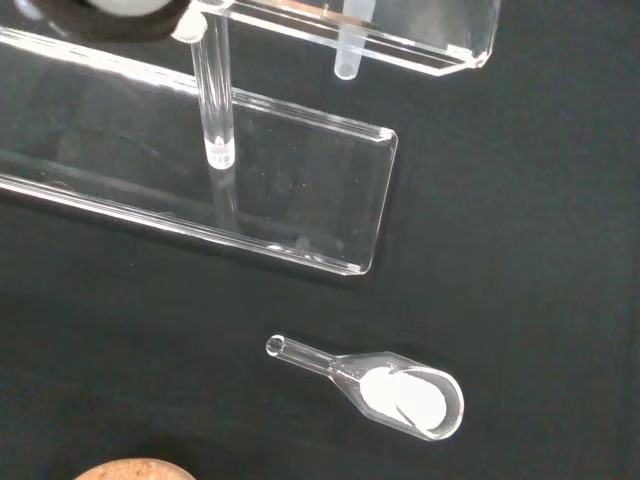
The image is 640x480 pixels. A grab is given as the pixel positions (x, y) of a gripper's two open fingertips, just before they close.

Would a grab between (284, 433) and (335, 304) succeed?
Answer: No

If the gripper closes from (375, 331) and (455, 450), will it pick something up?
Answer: Yes

